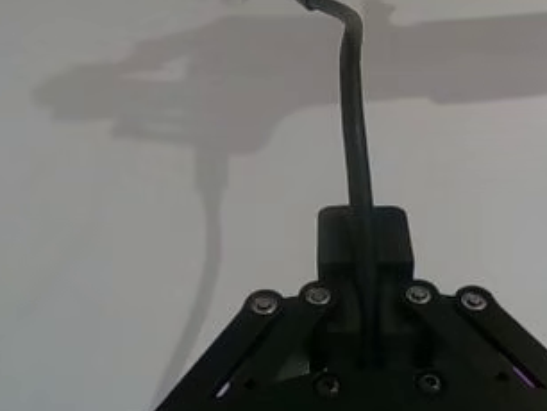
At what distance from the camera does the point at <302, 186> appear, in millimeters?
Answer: roughly 322 mm
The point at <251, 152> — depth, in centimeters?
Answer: roughly 34.0 cm
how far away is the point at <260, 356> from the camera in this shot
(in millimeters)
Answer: roughly 136 mm
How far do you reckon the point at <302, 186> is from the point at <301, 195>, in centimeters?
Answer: roughly 0.6 cm
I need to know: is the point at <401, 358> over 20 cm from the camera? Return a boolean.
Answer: false
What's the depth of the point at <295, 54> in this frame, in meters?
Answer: roughly 0.379 m
